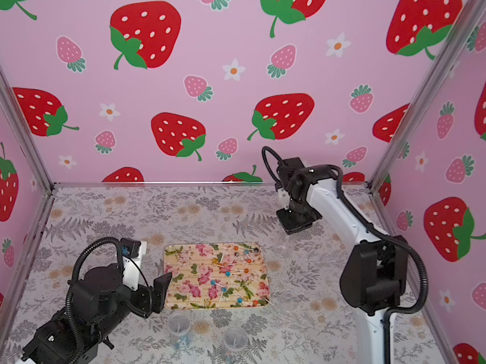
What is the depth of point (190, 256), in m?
1.050
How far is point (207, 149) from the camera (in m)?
1.166
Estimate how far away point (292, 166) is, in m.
0.822
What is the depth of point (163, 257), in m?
1.035
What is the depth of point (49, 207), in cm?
119.4
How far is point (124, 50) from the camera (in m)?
0.910
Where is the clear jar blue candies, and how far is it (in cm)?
(180, 332), 79.4 cm
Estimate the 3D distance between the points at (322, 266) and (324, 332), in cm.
20.9
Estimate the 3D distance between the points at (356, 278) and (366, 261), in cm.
3.7
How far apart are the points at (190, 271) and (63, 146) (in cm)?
58.2
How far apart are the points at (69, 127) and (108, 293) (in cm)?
74.6
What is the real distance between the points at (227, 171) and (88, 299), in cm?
84.4
